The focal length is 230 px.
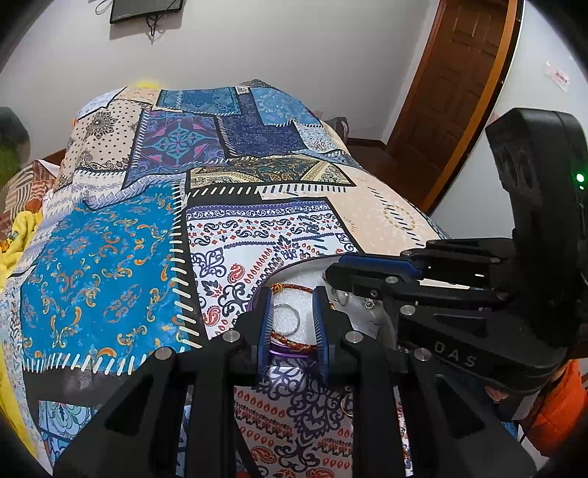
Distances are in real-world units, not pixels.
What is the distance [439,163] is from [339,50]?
1143mm

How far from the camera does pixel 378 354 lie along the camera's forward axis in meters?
0.07

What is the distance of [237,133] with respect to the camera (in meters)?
0.50

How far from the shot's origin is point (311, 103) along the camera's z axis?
1.44m

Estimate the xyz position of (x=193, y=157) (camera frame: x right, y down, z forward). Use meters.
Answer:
(-0.192, -0.150, 0.379)

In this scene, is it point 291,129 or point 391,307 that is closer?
point 391,307

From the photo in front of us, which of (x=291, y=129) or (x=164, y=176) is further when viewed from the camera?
(x=291, y=129)

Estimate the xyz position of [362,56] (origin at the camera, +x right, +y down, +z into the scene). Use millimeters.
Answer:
(507, -1342, 1226)

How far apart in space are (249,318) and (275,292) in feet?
0.19

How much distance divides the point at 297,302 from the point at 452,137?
1.84m

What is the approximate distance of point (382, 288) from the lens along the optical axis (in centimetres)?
11.2

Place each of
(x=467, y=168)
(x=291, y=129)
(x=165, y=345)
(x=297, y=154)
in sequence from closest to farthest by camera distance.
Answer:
(x=165, y=345) < (x=297, y=154) < (x=291, y=129) < (x=467, y=168)

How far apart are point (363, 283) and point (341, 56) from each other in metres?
1.70

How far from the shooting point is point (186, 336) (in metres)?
0.13

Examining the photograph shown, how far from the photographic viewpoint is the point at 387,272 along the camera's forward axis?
0.392ft

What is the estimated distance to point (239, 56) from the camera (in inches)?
38.24

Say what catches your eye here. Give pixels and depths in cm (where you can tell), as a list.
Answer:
- silver ring (286,319)
- red-gold braided bracelet (290,288)
- wooden door (456,92): 112.0 cm
- small ring (346,403)
- heart-shaped jewelry tray (371,323)
- patchwork bedspread (110,276): 14.6 cm

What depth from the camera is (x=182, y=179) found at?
0.28 m
